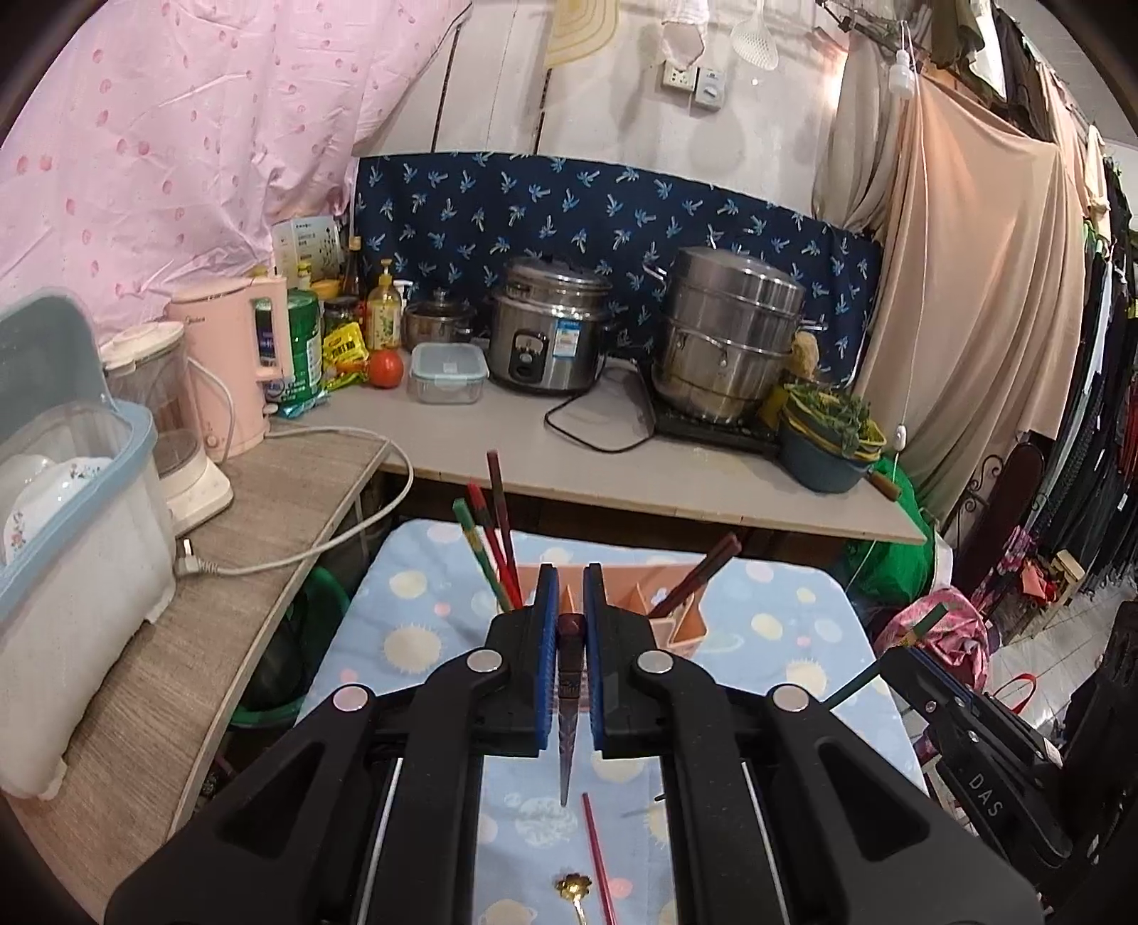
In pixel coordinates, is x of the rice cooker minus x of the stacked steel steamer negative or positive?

Negative.

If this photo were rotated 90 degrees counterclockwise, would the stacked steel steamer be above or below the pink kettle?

Above.

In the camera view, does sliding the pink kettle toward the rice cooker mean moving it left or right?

Right.

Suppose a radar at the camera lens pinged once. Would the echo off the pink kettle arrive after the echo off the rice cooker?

No.

